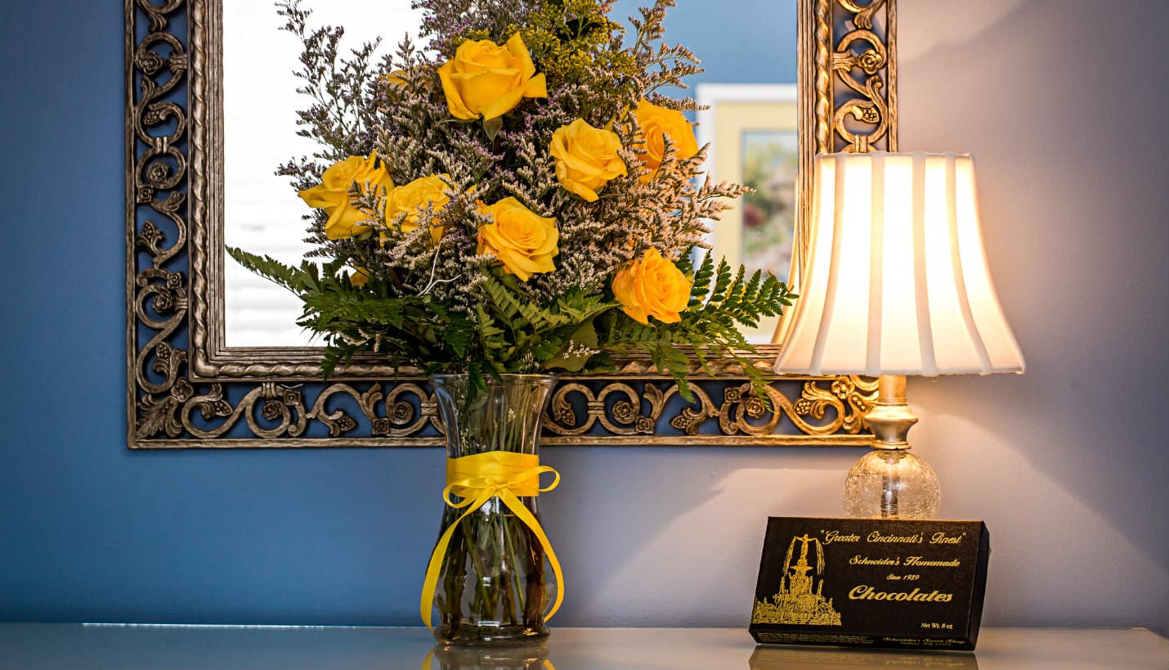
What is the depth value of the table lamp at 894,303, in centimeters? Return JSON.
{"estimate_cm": 114.0}
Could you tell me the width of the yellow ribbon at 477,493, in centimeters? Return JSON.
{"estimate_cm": 10.7}
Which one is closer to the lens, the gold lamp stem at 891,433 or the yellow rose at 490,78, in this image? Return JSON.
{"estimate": "yellow rose"}
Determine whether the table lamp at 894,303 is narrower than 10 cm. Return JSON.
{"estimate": false}
